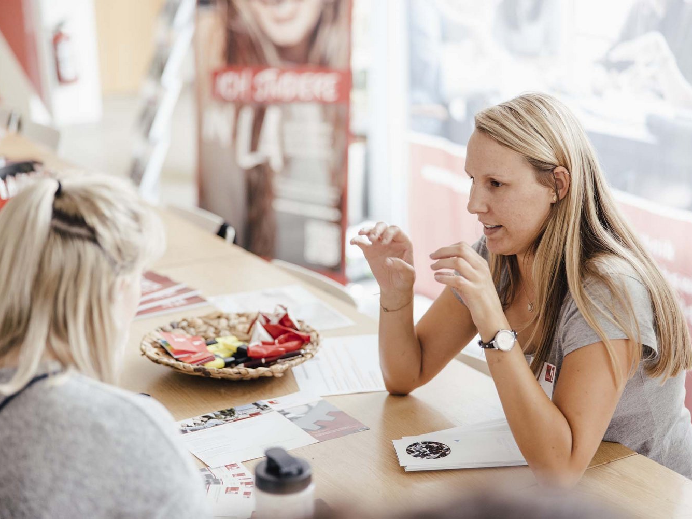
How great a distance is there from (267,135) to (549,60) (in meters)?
1.69

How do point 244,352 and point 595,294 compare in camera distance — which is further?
point 244,352

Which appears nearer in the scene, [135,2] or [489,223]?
[489,223]

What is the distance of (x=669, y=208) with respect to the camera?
286 cm

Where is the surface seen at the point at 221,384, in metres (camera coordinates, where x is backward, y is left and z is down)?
(-1.68, 0.27, 0.28)

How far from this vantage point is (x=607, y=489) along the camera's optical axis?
1.33 meters

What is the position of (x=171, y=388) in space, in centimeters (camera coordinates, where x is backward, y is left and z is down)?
(-166, 38, 28)

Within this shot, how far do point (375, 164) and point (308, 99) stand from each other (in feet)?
2.38

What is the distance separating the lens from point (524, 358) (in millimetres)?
1442

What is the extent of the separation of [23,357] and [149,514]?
0.82ft

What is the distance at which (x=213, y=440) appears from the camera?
145cm

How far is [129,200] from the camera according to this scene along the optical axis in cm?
102

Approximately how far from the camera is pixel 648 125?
114 inches

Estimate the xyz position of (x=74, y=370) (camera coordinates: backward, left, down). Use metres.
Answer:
(-0.97, 0.34, 0.14)

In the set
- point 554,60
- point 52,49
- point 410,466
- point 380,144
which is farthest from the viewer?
point 52,49

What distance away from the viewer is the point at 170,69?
17.2 ft

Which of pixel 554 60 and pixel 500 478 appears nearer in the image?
pixel 500 478

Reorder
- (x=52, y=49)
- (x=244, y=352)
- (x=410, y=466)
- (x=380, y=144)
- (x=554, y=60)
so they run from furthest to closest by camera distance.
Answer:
(x=52, y=49) → (x=380, y=144) → (x=554, y=60) → (x=244, y=352) → (x=410, y=466)

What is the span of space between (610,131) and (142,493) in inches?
105

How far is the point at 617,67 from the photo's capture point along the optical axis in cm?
303

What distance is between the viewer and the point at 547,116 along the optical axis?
149 centimetres

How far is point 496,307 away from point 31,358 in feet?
2.71

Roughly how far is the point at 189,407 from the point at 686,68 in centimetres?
215
